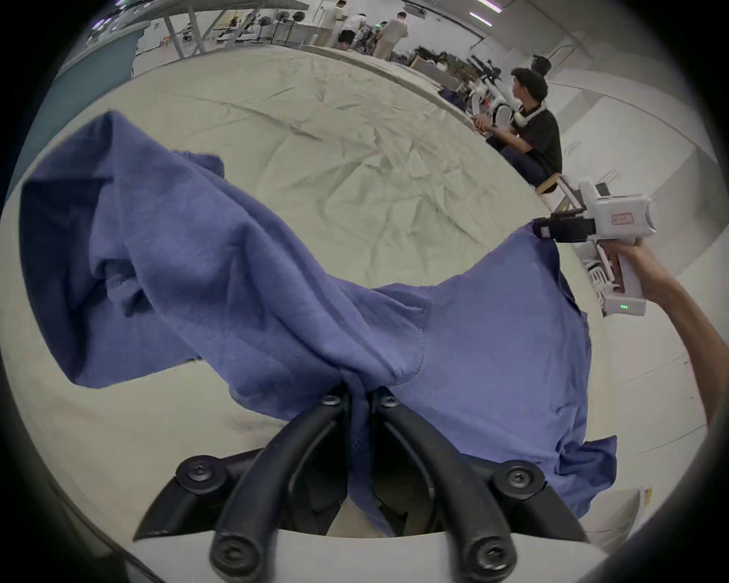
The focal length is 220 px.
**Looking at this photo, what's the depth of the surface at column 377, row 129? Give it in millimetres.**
227 mm

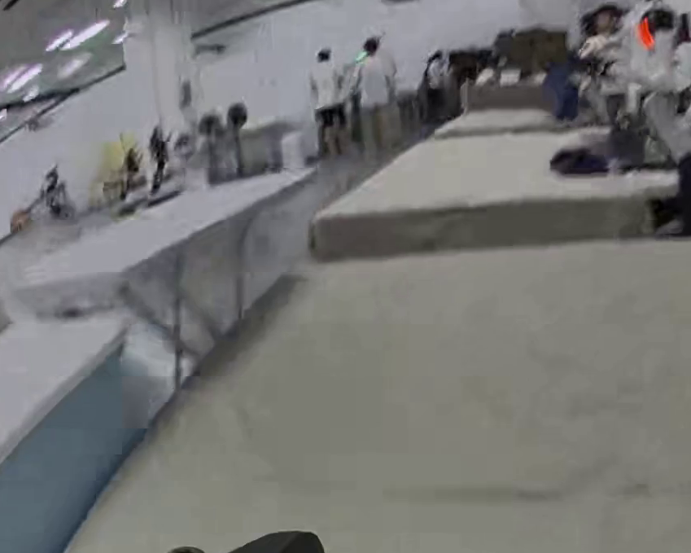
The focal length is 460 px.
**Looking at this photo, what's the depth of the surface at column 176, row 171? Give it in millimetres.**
7134 mm

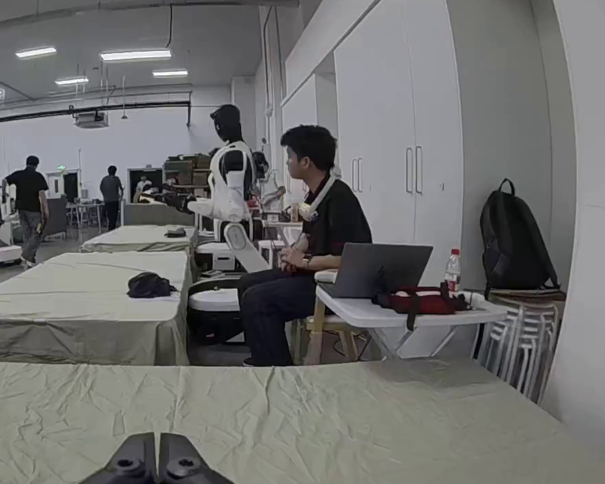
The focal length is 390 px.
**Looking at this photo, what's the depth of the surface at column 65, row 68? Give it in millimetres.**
6278 mm

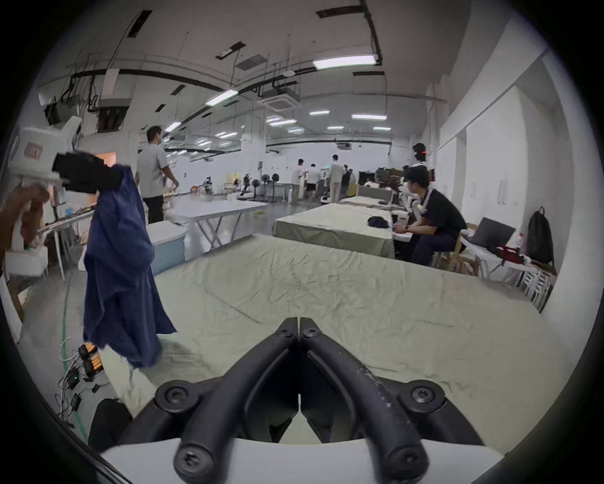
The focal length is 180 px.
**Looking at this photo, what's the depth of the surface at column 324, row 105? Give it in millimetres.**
5963 mm

